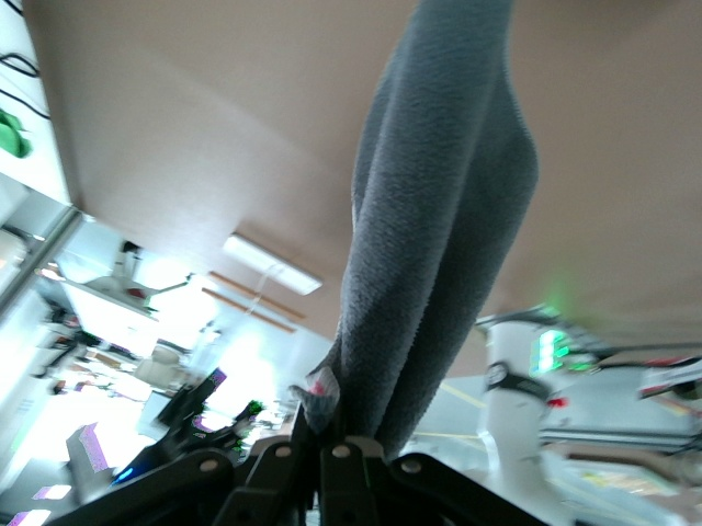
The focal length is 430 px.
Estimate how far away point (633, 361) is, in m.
0.849
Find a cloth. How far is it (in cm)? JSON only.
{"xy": [444, 175], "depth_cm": 13.7}
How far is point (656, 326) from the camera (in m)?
0.719
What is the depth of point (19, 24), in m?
0.602
